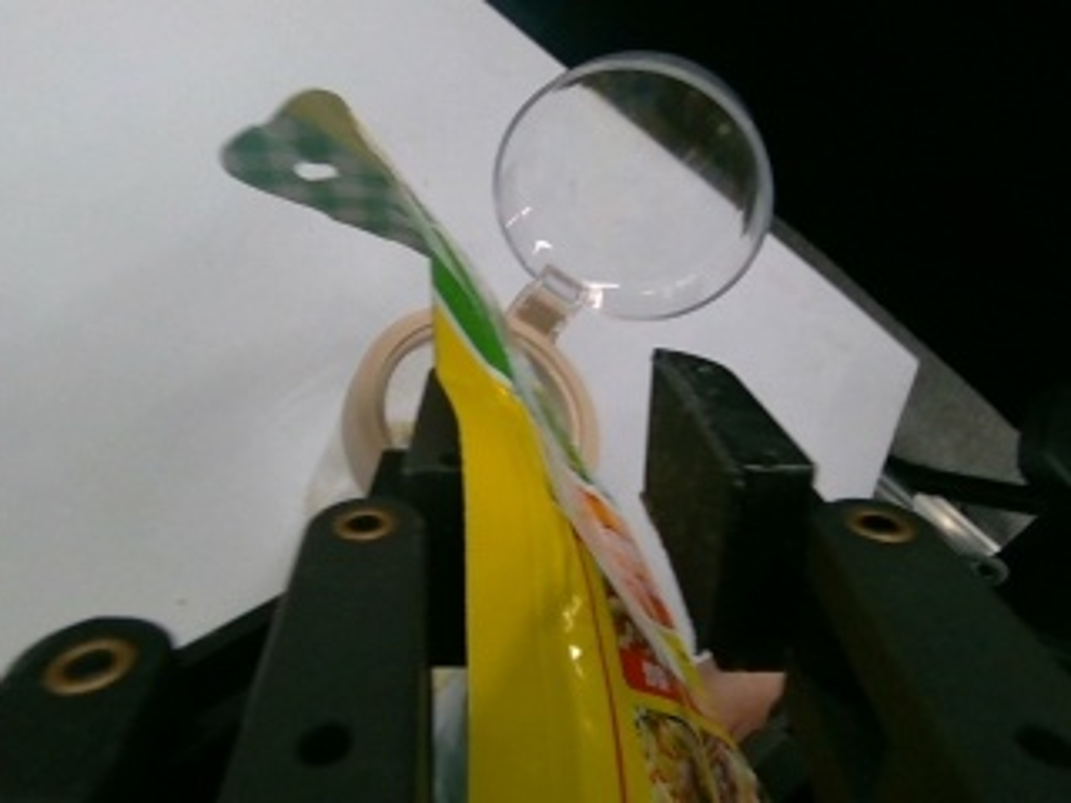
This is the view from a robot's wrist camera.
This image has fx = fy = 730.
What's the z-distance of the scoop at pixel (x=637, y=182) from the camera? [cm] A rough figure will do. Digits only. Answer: 21
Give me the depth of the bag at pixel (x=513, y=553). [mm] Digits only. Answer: 76
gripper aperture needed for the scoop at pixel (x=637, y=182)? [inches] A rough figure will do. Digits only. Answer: 3
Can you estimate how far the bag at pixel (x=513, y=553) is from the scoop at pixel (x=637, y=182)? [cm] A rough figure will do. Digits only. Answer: 16
